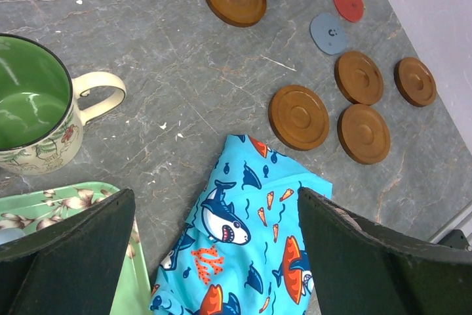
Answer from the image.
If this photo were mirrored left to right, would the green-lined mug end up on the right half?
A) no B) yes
B

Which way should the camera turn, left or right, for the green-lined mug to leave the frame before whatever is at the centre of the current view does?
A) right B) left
A

